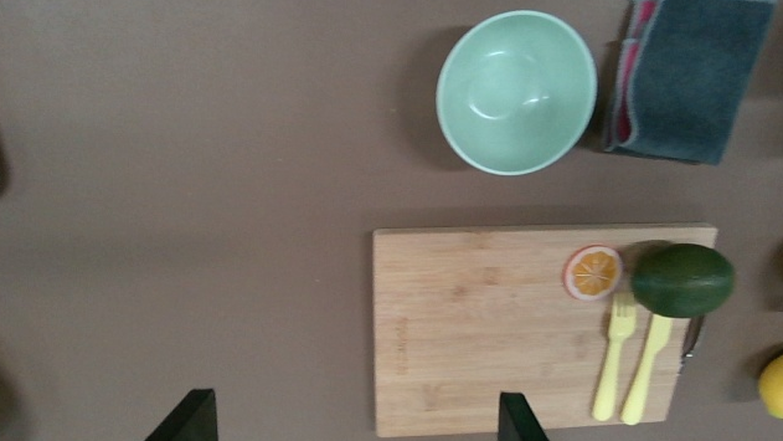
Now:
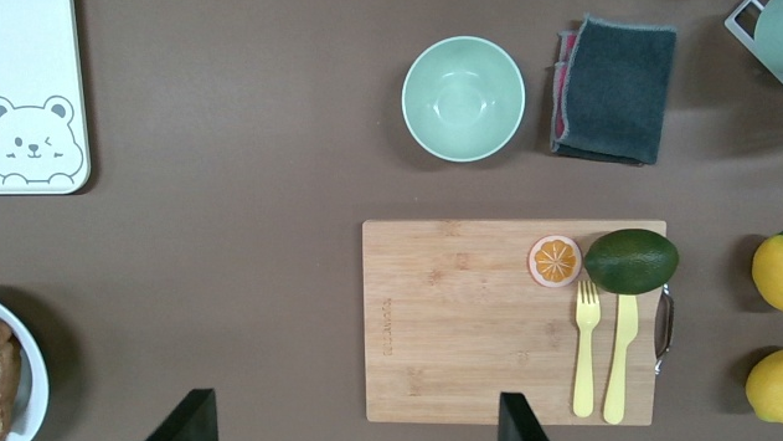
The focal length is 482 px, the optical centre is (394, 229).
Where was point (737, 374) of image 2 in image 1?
[752, 367]
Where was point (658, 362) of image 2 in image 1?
[681, 365]
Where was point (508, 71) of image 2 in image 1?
[574, 58]
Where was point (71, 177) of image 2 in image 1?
out of view
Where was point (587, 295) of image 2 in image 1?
[623, 307]
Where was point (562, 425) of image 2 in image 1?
[578, 427]
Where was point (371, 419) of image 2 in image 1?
[381, 435]
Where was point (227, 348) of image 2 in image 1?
[211, 373]
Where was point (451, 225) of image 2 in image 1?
[480, 237]
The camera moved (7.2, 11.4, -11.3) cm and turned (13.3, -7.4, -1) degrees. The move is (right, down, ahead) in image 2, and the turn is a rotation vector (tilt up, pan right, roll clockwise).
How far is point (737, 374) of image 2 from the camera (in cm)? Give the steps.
Same point in image 1: (752, 367)
Lens distortion: small
Without the rotation = (752, 367) rotated by (-13.3, 7.4, 1) degrees = (906, 536)
Disparity in x = 906 − 737 = 169 px
Pixels from centre = 906 − 394 = 512 px
Depth = (focal length × move right − pixels from centre × move ahead) ÷ disparity = (482 × 7.2 − 512 × (-11.3)) ÷ 169 = (3470.4 − (-5785.6)) ÷ 169 = 9256 ÷ 169 = 54.8 cm
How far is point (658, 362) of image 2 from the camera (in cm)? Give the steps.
Same point in image 1: (681, 365)
Lens distortion: small
Without the rotation = (681, 365) rotated by (-13.3, 7.4, 1) degrees = (808, 526)
Disparity in y = 526 − 362 = 164 px
Pixels from centre = 526 − 229 = 297 px
Depth = (focal length × move down − pixels from centre × move ahead) ÷ disparity = (482 × 11.4 − 297 × (-11.3)) ÷ 164 = (5494.8 − (-3356.1)) ÷ 164 = 8850.9 ÷ 164 = 54.0 cm
